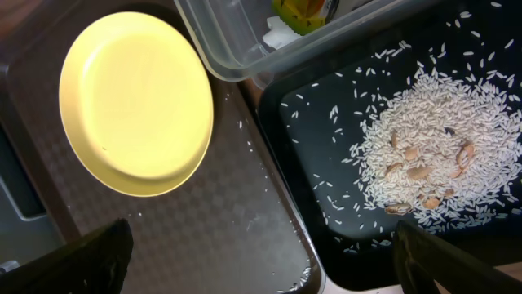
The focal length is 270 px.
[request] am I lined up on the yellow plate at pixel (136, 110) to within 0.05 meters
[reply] No.
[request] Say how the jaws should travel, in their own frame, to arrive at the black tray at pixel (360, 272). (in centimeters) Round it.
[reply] right by 9, down by 14, forward by 10
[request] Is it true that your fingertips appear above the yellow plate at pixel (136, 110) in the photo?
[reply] No.
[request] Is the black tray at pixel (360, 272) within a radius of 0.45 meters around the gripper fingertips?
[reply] Yes.
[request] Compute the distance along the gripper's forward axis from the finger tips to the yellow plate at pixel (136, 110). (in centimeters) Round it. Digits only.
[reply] 20
